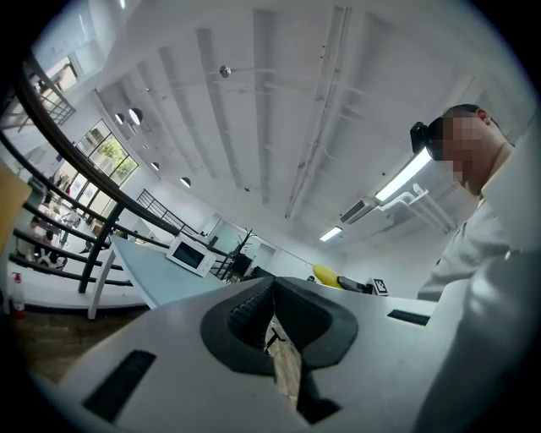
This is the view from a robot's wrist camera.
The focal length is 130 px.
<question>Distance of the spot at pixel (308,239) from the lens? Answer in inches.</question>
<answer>about 193.9 inches</answer>
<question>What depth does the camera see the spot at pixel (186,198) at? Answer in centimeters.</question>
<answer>about 558.9 centimeters</answer>
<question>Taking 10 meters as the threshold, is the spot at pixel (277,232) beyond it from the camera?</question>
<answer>no</answer>
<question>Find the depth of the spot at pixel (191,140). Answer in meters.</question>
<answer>about 3.912 meters</answer>
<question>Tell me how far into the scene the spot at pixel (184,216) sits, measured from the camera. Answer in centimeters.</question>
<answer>about 522.4 centimeters</answer>
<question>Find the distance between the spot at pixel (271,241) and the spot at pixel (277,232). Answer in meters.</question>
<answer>about 0.419 meters</answer>
